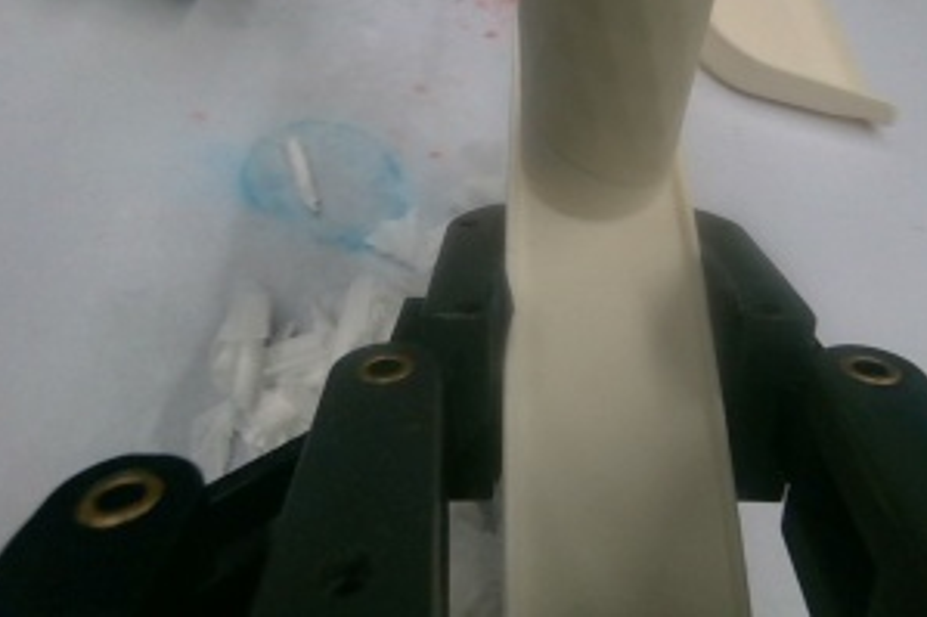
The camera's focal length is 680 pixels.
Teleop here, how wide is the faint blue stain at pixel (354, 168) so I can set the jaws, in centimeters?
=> 4.7
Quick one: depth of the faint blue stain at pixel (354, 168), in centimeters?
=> 20.4
